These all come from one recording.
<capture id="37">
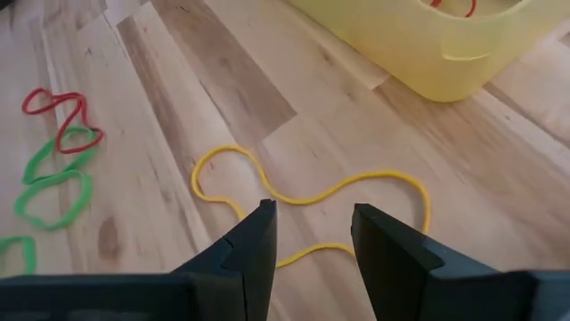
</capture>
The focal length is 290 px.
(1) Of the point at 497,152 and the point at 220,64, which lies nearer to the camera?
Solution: point at 497,152
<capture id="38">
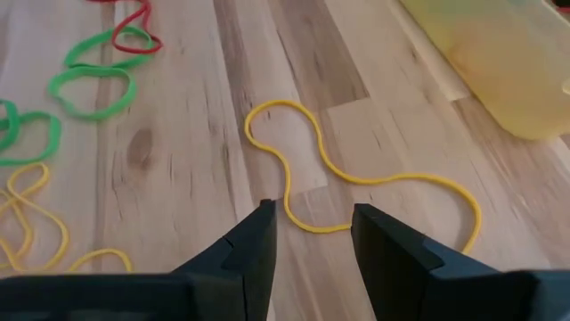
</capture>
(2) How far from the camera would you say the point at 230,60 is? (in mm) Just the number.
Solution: 213
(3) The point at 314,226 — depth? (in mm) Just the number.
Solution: 154
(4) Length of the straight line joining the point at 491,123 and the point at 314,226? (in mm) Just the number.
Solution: 120
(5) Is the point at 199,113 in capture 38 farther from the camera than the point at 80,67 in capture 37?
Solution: no
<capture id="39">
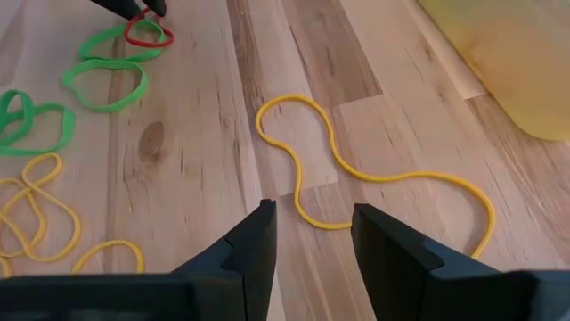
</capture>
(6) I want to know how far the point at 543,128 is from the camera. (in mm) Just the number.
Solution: 151
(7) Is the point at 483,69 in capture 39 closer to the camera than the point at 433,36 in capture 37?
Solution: no
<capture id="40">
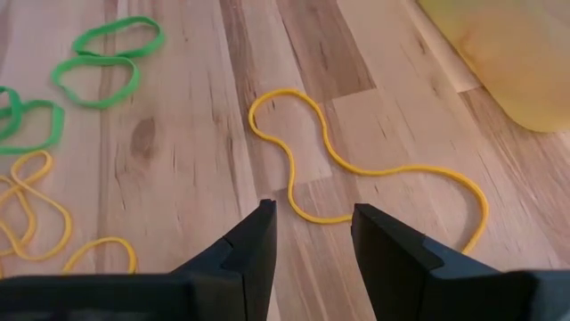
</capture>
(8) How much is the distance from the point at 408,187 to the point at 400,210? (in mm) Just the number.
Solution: 14
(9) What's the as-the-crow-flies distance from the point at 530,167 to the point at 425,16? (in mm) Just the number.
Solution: 122
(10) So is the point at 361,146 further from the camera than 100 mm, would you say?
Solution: yes
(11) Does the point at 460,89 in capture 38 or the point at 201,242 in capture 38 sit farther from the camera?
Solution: point at 460,89 in capture 38
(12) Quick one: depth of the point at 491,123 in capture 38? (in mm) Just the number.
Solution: 168
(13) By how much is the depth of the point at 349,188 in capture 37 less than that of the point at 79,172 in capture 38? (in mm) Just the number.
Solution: 25
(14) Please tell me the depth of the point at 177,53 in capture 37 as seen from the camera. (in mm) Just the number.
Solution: 248
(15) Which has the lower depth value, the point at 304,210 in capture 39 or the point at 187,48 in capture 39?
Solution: point at 304,210 in capture 39
